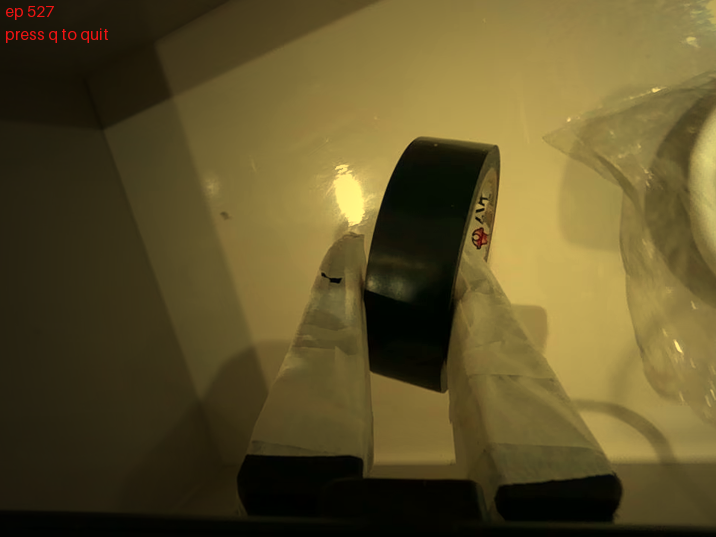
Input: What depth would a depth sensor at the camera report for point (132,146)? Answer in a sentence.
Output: From the viewpoint of this photo, point (132,146) is 31.4 cm away.
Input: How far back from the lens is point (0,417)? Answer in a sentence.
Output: Measured from the camera, point (0,417) is 23.3 cm away.
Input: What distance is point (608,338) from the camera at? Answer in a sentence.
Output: Point (608,338) lies at roughly 24.1 cm from the camera.
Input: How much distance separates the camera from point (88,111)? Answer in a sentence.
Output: Point (88,111) has a depth from the camera of 31.1 cm.
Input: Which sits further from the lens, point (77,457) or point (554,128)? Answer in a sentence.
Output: Comparing how far point (554,128) and point (77,457) are from the camera, the farther is point (77,457).
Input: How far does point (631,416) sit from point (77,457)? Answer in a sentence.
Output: The real-world distance between point (77,457) and point (631,416) is approximately 29.5 cm.
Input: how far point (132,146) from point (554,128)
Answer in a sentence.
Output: distance from point (132,146) to point (554,128) is roughly 25.4 cm
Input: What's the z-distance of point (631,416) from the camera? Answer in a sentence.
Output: The camera depth at point (631,416) is 24.6 cm.
